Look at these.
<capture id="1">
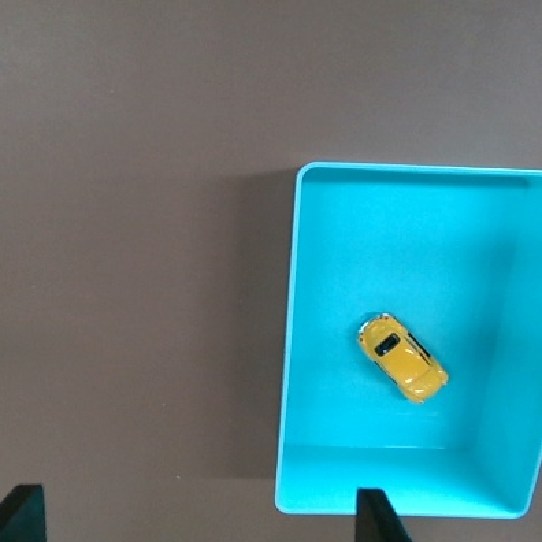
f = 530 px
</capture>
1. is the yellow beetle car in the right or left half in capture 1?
Right
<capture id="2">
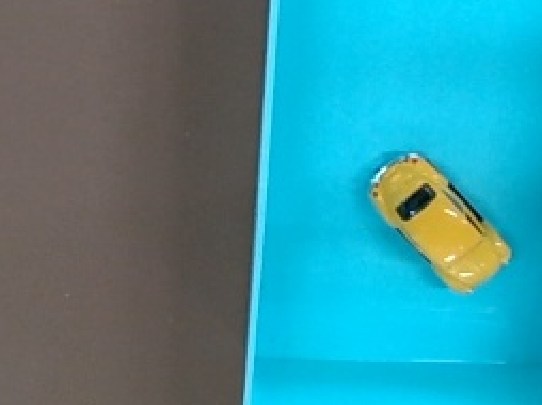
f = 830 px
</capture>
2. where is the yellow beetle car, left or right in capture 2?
Right
